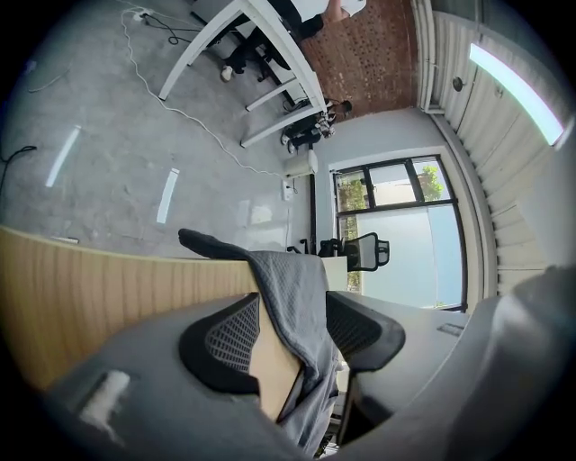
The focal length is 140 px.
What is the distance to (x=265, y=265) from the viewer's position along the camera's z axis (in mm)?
114

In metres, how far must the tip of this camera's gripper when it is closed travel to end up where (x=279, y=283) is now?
0.03

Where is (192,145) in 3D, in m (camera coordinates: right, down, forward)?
(-0.613, -0.517, 0.669)

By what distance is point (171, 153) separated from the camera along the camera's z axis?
0.56m

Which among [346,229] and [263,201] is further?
[346,229]

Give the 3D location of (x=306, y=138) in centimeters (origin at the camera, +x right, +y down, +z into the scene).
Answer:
(23.6, -125.7, 170.4)

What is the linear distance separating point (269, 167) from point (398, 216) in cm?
209.5

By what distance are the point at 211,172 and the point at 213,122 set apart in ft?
1.36

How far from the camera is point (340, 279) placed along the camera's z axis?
42.2cm

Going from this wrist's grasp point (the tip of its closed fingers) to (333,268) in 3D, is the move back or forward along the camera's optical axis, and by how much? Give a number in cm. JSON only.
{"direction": "forward", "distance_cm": 22.6}

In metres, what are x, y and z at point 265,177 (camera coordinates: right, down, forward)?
(-0.248, -0.501, 1.312)

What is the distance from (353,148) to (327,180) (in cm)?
81.2

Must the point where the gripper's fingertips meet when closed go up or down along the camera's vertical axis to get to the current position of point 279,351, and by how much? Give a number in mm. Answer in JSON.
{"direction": "down", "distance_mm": 77}

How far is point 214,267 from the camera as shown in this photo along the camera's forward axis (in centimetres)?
7.9

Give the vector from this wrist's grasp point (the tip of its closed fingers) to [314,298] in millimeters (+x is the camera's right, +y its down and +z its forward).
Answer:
(32, 60, 89)

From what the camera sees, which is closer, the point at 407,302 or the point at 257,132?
the point at 257,132

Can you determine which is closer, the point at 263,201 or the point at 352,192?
the point at 263,201

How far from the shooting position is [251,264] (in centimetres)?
10.5

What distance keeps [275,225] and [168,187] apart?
39.41 inches

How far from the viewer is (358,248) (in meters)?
1.54

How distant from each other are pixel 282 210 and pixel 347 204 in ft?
4.63

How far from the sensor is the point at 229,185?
3.082 feet

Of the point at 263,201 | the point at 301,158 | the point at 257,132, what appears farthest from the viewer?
the point at 301,158

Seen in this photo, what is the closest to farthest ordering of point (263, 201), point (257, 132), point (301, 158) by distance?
point (257, 132) → point (263, 201) → point (301, 158)

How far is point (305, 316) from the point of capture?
6.52 inches

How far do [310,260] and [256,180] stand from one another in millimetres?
1164

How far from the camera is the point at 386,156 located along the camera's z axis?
1.92 metres
